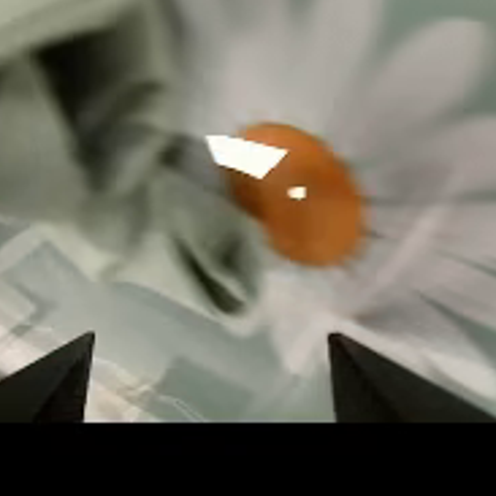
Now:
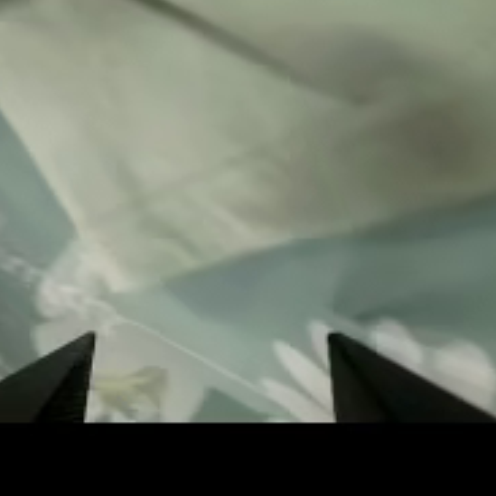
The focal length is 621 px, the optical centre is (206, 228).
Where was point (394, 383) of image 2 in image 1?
on the gripper
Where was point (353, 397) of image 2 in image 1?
on the gripper
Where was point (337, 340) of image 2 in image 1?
on the gripper
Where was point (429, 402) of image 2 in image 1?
on the gripper
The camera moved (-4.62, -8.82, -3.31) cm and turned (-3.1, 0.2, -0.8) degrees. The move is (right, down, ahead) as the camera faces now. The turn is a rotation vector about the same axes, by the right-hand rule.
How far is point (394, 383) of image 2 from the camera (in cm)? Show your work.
Same point in image 1: it moves with the camera, so can't triangulate
Estimated depth ≈ 15.4 cm
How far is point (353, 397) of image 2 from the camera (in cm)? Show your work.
Same point in image 1: it moves with the camera, so can't triangulate
Estimated depth ≈ 17.3 cm
